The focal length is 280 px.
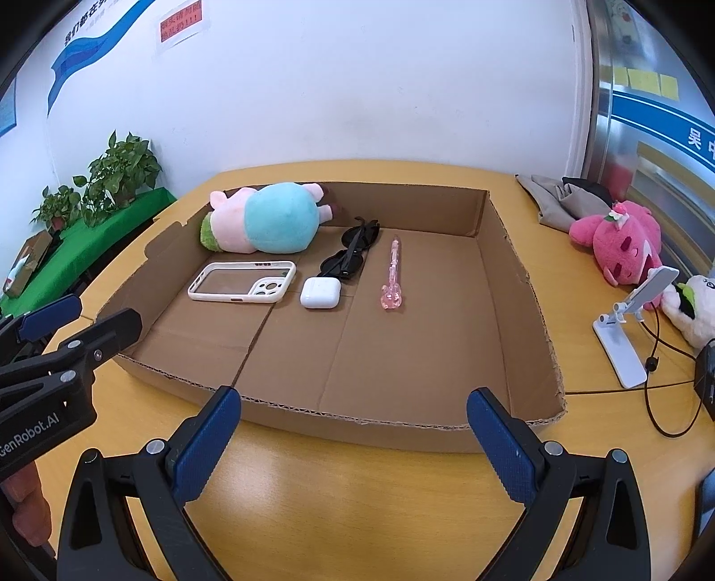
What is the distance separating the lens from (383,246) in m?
0.384

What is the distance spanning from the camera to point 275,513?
0.158 meters

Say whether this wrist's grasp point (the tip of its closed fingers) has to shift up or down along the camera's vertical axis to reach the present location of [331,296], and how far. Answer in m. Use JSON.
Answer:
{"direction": "up", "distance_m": 0.047}

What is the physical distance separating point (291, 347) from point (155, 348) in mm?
181

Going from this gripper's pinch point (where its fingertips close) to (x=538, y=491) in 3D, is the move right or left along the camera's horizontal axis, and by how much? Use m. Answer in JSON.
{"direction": "right", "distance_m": 0.050}

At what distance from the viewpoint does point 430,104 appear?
0.597 metres

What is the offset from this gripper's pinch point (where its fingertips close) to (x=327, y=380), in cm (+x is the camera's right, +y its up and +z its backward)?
(-2.4, -3.1, -10.9)

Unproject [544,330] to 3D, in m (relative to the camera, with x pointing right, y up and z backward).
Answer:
(0.140, -0.018, -0.163)

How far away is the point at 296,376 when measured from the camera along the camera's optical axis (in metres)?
0.243

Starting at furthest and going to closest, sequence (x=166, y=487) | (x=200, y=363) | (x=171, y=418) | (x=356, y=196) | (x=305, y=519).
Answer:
(x=356, y=196) → (x=200, y=363) → (x=171, y=418) → (x=305, y=519) → (x=166, y=487)

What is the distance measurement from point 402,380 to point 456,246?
0.237 m

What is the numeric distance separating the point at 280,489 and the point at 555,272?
0.447 meters

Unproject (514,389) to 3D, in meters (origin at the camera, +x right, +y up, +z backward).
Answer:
(0.143, -0.074, -0.201)

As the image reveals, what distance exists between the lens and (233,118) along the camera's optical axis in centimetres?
70.5

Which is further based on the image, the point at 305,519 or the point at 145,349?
the point at 145,349

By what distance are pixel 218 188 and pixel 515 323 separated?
2.678 feet

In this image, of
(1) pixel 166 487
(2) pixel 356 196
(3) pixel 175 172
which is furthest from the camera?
(3) pixel 175 172

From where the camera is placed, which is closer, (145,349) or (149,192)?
(145,349)

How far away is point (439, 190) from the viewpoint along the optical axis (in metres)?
0.360

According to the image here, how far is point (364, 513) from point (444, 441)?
8.4 cm

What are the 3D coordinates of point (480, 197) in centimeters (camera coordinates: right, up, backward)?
(18.9, 16.0, -34.8)

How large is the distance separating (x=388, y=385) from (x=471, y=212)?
0.961ft

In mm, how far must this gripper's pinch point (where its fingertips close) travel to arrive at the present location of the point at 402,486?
115

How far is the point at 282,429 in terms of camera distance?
0.639 feet

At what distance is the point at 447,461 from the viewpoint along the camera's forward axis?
18.1cm

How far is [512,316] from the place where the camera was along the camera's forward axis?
0.746ft

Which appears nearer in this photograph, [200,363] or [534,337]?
[534,337]
